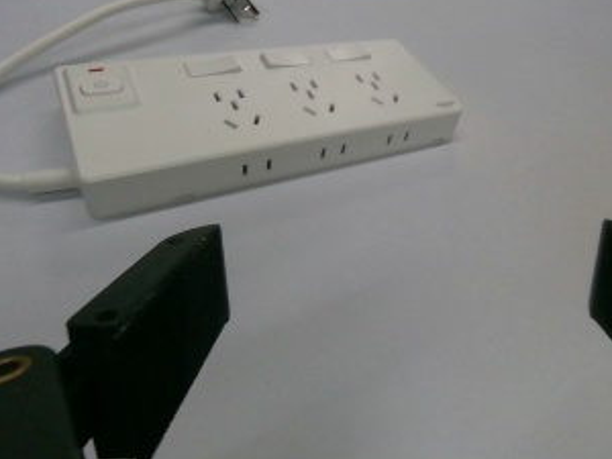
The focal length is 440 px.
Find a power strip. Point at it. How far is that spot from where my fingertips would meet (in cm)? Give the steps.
Where the fingertips would meet: pixel (401, 247), depth ≈ 11.4 cm
Power strip: pixel (198, 125), depth ≈ 21.9 cm
Forward = object depth − fingertip depth = 21.9 − 11.4 = 10.5 cm
Right of the fingertips ≈ -9.1 cm
Down from the fingertips ≈ -5.4 cm
Total distance = √(forward² + right² + down²) = √(10.5² + (-9.1)² + (-5.4)²) = 14.9 cm
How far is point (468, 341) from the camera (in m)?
0.199
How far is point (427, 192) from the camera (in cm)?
25.8
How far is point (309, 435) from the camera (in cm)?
16.0
